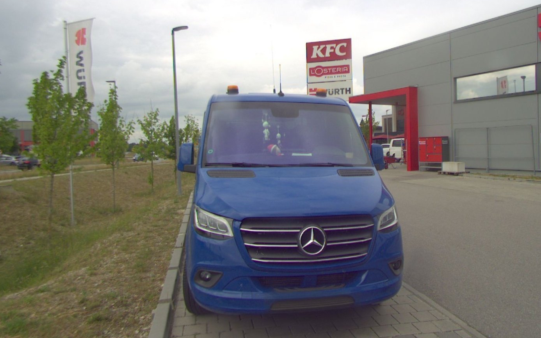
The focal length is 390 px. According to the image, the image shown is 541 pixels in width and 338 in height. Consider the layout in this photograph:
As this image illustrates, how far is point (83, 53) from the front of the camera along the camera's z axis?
15593mm

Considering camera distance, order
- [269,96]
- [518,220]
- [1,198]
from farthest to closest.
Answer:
[1,198] > [518,220] > [269,96]

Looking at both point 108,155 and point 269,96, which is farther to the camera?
point 108,155

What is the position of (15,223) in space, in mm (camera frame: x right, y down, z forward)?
(-8746, 1772, 14201)

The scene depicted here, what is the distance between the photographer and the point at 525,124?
50.0 feet

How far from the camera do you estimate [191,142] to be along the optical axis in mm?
4120

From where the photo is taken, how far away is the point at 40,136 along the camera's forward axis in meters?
12.0

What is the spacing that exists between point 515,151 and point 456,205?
911cm

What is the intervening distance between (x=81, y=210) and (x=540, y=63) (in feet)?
68.3

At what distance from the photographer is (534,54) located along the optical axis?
1472 cm

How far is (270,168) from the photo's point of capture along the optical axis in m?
3.63

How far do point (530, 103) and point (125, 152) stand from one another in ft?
60.9

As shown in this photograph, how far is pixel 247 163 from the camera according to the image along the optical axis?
372 centimetres

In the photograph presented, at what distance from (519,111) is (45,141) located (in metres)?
17.7

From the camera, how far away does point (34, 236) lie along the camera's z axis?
46.0 feet

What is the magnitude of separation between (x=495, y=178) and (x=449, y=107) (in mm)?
5405

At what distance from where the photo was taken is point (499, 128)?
53.3 feet

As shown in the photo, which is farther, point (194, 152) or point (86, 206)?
point (86, 206)

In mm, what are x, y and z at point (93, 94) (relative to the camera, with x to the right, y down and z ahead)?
(-6854, -2815, 15543)

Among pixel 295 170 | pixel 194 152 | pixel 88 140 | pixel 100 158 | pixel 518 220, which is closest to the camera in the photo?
pixel 295 170

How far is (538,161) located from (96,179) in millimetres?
25149

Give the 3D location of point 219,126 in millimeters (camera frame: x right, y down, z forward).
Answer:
(-636, -524, 4941)

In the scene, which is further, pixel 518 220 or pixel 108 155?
pixel 108 155
